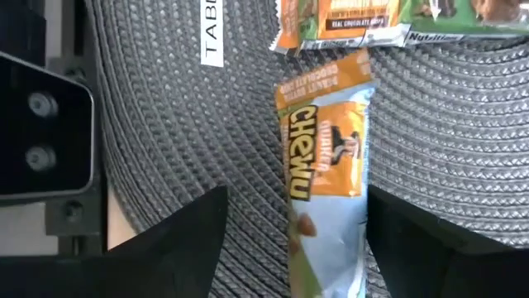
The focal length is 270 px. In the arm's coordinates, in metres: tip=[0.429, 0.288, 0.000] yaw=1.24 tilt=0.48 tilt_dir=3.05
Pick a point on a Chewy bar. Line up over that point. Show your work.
Chewy bar: at (324, 175)
Going straight down, the gripper lands at: (292, 195)
Error right in the picture ≈ 0.011 m
Error up in the picture ≈ 0.008 m
Picture right, in the arm's axes = (cos(yaw), sin(yaw)) = (cos(1.24), sin(1.24)) = (0.325, 0.946)
Picture up, in the arm's axes = (-sin(yaw), cos(yaw)) = (-0.946, 0.325)
Move = error right × picture right + error up × picture up = 0.011 × (0.325, 0.946) + 0.008 × (-0.946, 0.325) = (-0.004, 0.013) m
Goal = tip + move = (0.429, 0.288) + (-0.004, 0.013) = (0.425, 0.301) m
Length of the move = √((-0.004)² + 0.013²) = 0.014 m
Lined up before moving (within 0.02 m)? 0.014 < 0.02, so yes
